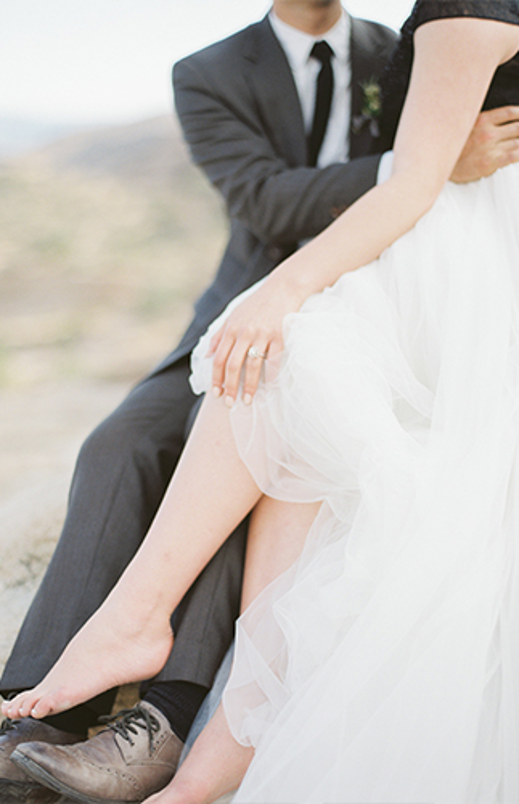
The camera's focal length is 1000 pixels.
Query: Which is closer to where the photo was taken from, the white dress shirt or point 175,505?
[a] the white dress shirt [b] point 175,505
Result: b
Query: Which is closer to where the photo was taken from, the dark gray suit jacket or the shoelace located at 132,724?
[a] the shoelace [b] the dark gray suit jacket
Result: a
Query: Which is closer to where the photo was taken from, point 365,631 or point 217,621?
[a] point 217,621 [b] point 365,631
Result: b
Query: Estimate the real-world distance between the dark sock located at 177,703 and the white dress shirt located at 309,81.
[a] 1.2m [b] 2.6m [c] 1.8m
Result: a
